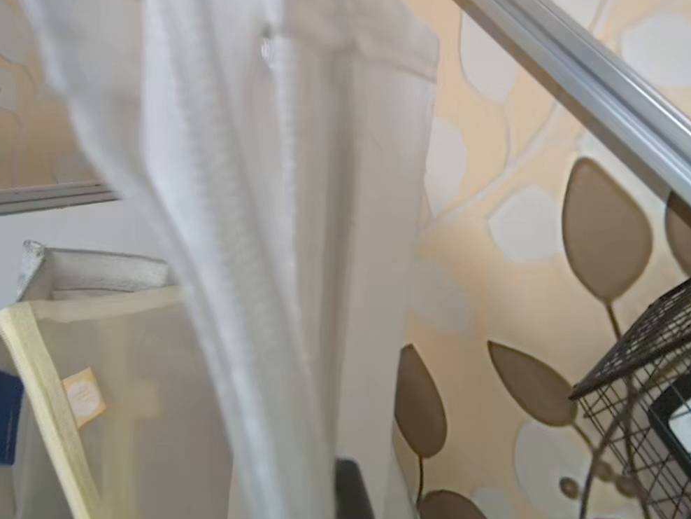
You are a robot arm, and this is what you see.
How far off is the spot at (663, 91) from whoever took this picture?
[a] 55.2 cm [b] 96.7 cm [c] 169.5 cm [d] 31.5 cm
[d]
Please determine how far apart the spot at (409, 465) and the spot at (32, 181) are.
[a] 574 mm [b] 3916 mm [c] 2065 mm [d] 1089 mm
[a]
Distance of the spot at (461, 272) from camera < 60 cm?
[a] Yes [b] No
[a]
